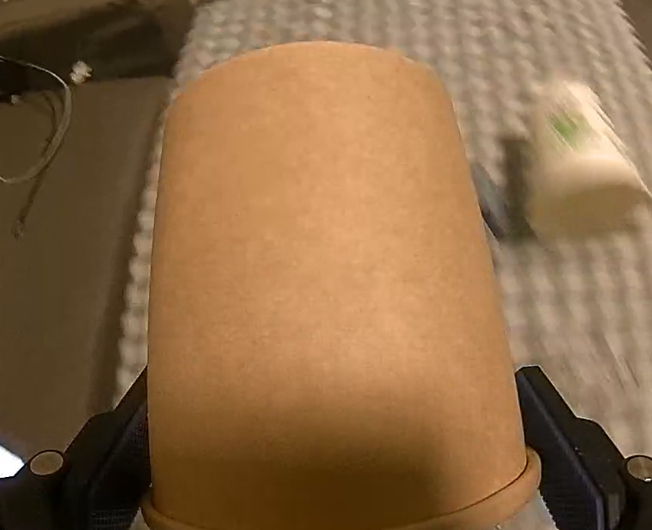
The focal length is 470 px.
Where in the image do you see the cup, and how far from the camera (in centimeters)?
(324, 278), 7.4 centimeters

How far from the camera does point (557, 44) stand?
12.31 inches

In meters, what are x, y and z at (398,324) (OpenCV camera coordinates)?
(0.011, 0.009, 0.073)

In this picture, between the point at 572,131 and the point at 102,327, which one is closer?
the point at 572,131

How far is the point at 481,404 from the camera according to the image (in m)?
0.075

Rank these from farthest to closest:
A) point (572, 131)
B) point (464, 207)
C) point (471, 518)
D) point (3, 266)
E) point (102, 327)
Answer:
point (3, 266)
point (102, 327)
point (572, 131)
point (464, 207)
point (471, 518)

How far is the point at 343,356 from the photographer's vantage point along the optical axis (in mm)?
70

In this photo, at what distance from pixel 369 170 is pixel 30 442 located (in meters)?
0.640

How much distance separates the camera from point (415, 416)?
2.72 inches

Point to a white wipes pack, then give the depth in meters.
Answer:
(585,170), 0.207 meters

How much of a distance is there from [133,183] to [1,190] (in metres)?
0.285

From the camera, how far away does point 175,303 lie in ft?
0.268

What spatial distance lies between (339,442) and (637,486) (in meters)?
0.054

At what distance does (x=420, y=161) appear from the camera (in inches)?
3.46

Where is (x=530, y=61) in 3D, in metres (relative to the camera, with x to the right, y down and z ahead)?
(0.155, -0.154, 0.311)

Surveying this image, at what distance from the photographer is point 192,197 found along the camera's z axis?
8.7 centimetres

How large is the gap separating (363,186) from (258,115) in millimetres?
25

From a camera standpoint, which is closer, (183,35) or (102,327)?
(102,327)

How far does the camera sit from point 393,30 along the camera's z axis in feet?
1.130
